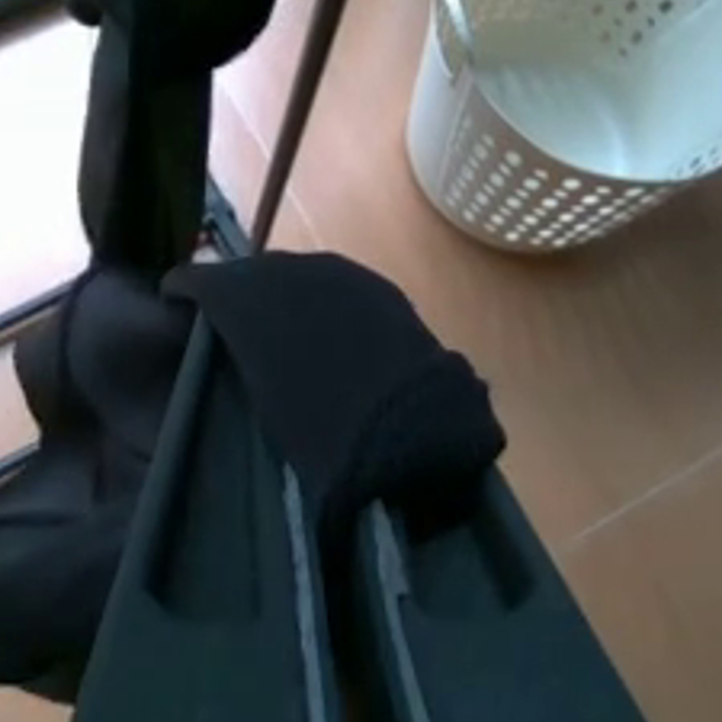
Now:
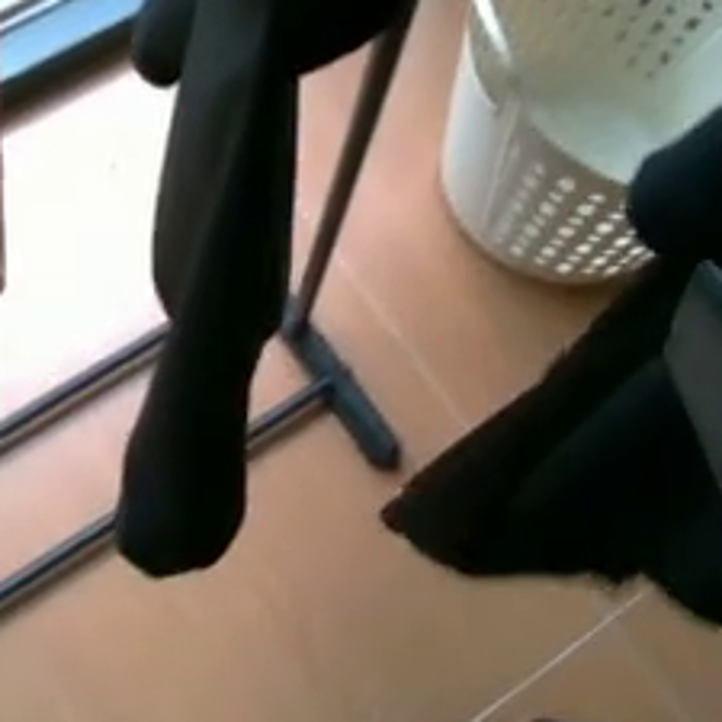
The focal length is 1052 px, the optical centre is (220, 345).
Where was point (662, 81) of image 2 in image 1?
[634, 60]
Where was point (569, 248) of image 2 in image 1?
[517, 218]
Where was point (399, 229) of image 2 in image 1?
[360, 181]
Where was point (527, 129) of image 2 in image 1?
[479, 102]
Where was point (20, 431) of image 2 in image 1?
out of view
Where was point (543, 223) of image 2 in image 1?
[493, 192]
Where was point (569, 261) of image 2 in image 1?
[517, 230]
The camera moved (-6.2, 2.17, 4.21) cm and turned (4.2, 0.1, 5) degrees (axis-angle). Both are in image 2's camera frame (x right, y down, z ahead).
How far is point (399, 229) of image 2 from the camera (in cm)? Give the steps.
Same point in image 1: (360, 181)
Lens distortion: small
Without the rotation = (360, 181) rotated by (-4.2, -0.1, -5) degrees = (346, 248)
Disparity in x = 346 - 399 = -53 px
Pixels from centre = 346 - 220 = 126 px
Depth = (focal length * move right - pixels from centre * move ahead) / disparity = (1052 * (-6.2) - 126 * 4.21) / (-53) = (-6522.4 - 530.46) / (-53) = -7052.86 / (-53) = 133.1 cm
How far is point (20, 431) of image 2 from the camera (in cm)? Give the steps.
Same point in image 1: out of view, so can't triangulate
Depth by eye ≈ 120.8 cm
